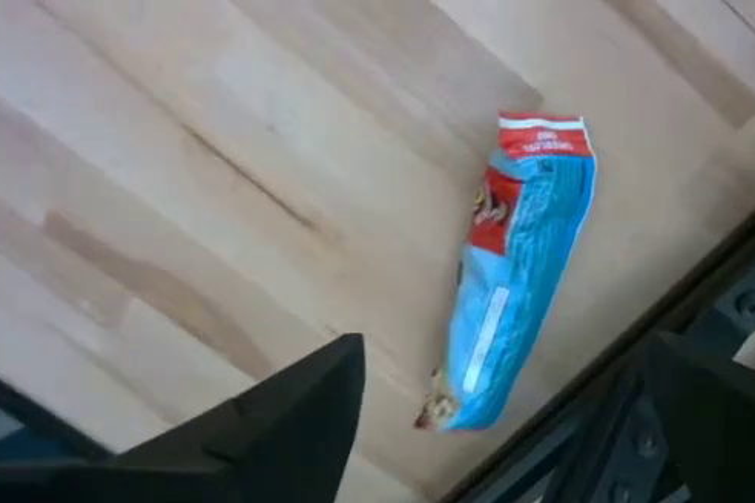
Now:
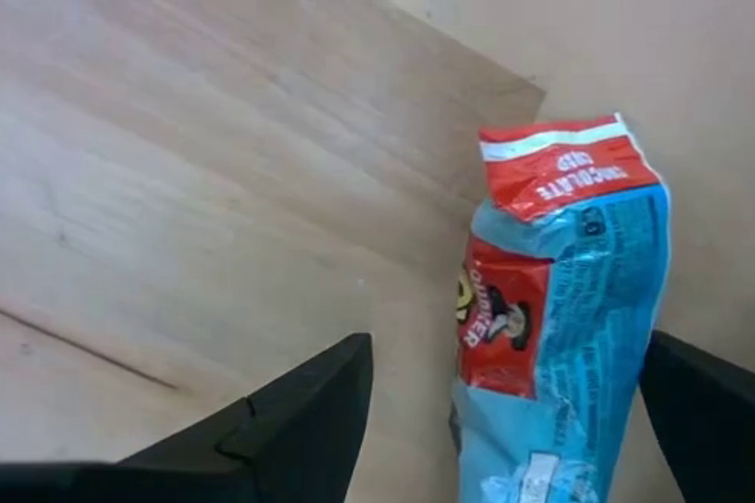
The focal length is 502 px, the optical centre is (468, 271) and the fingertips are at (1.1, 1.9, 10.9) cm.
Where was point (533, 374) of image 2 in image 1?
[504, 241]
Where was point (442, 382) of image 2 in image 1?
[457, 250]
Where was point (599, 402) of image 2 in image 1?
[537, 264]
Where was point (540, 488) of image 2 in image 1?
[499, 306]
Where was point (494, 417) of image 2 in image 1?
[481, 263]
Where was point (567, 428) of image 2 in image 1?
[517, 275]
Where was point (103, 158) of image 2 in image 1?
[304, 87]
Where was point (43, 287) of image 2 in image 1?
[254, 152]
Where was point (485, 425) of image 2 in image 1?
[475, 267]
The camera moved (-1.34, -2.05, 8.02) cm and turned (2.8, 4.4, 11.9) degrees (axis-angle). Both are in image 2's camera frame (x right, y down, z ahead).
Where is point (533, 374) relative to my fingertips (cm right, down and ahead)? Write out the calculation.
In image 1: (504, 241)
Lens distortion: small
Without the rotation = (504, 241) rotated by (-2.8, -4.4, -11.9) degrees = (461, 263)
Parallax in y = 263 - 374 = -111 px
Pixels from centre = 263 - 271 = -8 px
Depth = (focal length · move down - pixels from centre · move ahead) / parallax = (502 · (-2.05) - (-8) · 8.02) / (-111) = (-1029.1 - (-64.16)) / (-111) = -964.94 / (-111) = 8.7 cm
Right of the camera = (x - centre x) · depth / focal length = (533 - 468) · 8.7 / 502 = 1.1 cm
Down from the camera = (y - centre y) · depth / focal length = (374 - 271) · 8.7 / 502 = 1.8 cm
Offset = (right, down, depth) - fingertips = (1.1, 1.8, 8.7) - (1.1, 1.9, 10.9) = (0.0, -0.1, -2.2) cm
Would closing now pinch that exact spot? yes
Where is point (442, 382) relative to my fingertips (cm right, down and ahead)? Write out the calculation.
In image 1: (457, 250)
Lens distortion: small
Without the rotation = (457, 250) rotated by (-2.8, -4.4, -11.9) degrees = (417, 281)
Parallax in y = 281 - 382 = -101 px
Pixels from centre = 281 - 271 = 10 px
Depth = (focal length · move down - pixels from centre · move ahead) / parallax = (502 · (-2.05) - 10 · 8.02) / (-101) = (-1029.1 - 80.2) / (-101) = -1109.3 / (-101) = 11.0 cm
Right of the camera = (x - centre x) · depth / focal length = (442 - 468) · 11.0 / 502 = -0.6 cm
Down from the camera = (y - centre y) · depth / focal length = (382 - 271) · 11.0 / 502 = 2.4 cm
Offset = (right, down, depth) - fingertips = (-0.6, 2.4, 11.0) - (1.1, 1.9, 10.9) = (-1.7, 0.5, 0.1) cm
Would closing now pinch that exact spot? yes
